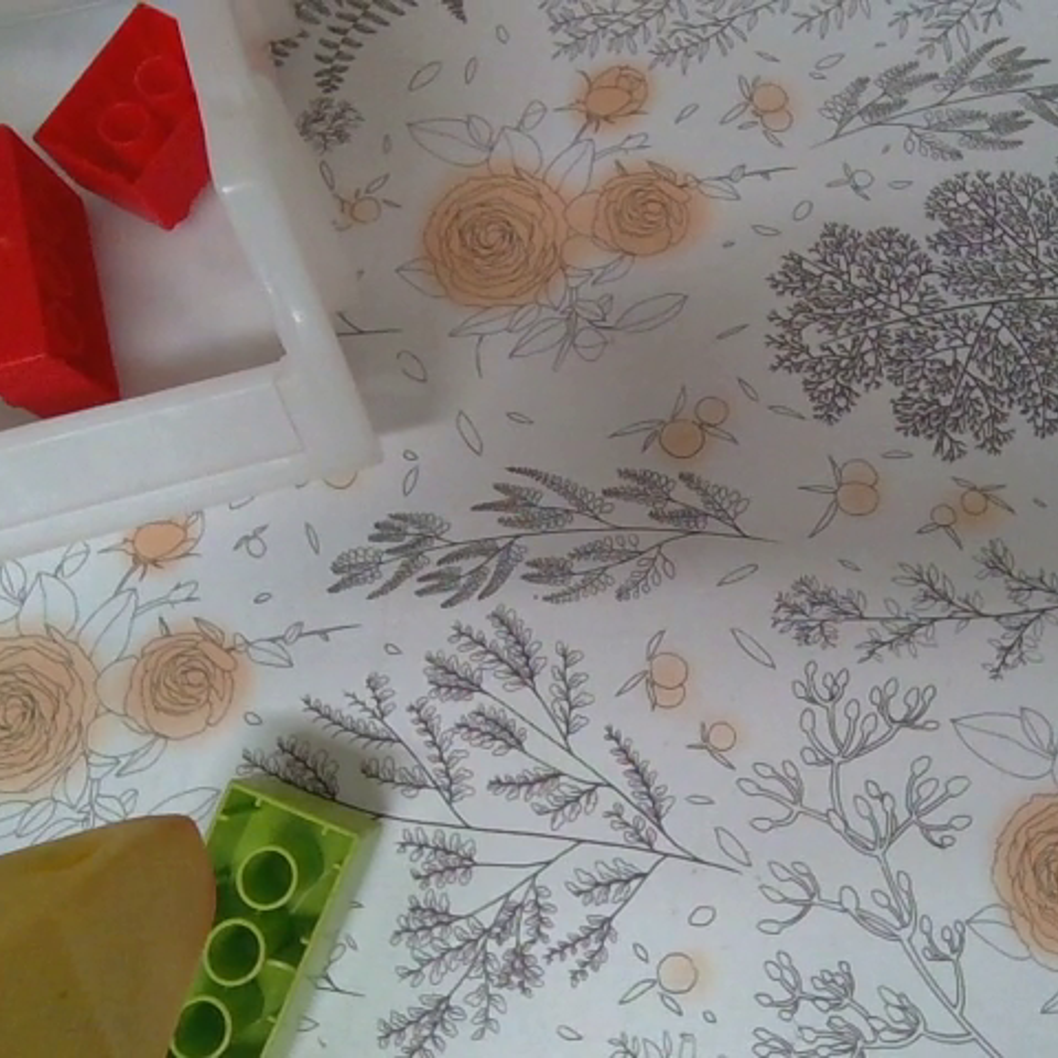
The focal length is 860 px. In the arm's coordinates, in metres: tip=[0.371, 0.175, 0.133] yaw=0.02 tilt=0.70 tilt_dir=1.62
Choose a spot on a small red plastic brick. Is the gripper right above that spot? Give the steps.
Small red plastic brick: pixel (20, 296)
Where the gripper would land: (644, 803)
Offset right in the image ≈ -0.143 m
Offset up in the image ≈ 0.116 m
Image right, in the arm's axes = (cos(yaw), sin(yaw)) = (cos(0.02), sin(0.02)) = (1.000, 0.020)
Image up, in the arm's axes = (-sin(yaw), cos(yaw)) = (-0.020, 1.000)
Move = offset right × image right + offset up × image up = -0.143 × (1.000, 0.020) + 0.116 × (-0.020, 1.000) = (-0.145, 0.113) m
Goal = tip + move = (0.371, 0.175) + (-0.145, 0.113) = (0.226, 0.288) m
Length of the move = √((-0.145)² + 0.113²) = 0.184 m
Lined up (within 0.02 m)? 0.184 ≥ 0.02, so no
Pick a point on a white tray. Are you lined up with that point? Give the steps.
White tray: pixel (241, 406)
Where the gripper would land: (644, 803)
Offset right in the image ≈ -0.084 m
Offset up in the image ≈ 0.085 m
Image right, in the arm's axes = (cos(yaw), sin(yaw)) = (cos(0.02), sin(0.02)) = (1.000, 0.020)
Image up, in the arm's axes = (-sin(yaw), cos(yaw)) = (-0.020, 1.000)
Move = offset right × image right + offset up × image up = -0.084 × (1.000, 0.020) + 0.085 × (-0.020, 1.000) = (-0.086, 0.083) m
Goal = tip + move = (0.371, 0.175) + (-0.086, 0.083) = (0.285, 0.258) m
Length of the move = √((-0.086)² + 0.083²) = 0.120 m
Lined up (within 0.02 m)? 0.120 ≥ 0.02, so no
